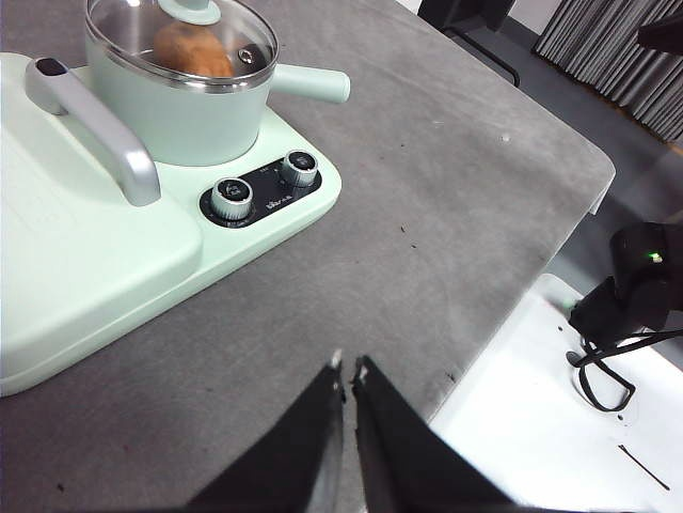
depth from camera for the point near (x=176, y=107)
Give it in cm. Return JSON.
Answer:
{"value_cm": 38.3}
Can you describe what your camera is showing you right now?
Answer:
A pale green cooking appliance with a lidded pot and two control knobs sits on a grey tabletop, with the dark tips of a gripper at the bottom and some black equipment on a white surface to the right.
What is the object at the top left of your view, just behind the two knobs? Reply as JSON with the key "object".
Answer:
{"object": "pot with a glass lid"}
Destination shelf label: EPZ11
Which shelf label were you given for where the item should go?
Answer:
The shelf label I was given is EPZ11.
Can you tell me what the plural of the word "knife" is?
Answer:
The plural of "knife" is "knives".
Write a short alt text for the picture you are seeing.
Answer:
A mint-green electric cooker with a lidded pot on a grey table, seen from above a robot gripper.
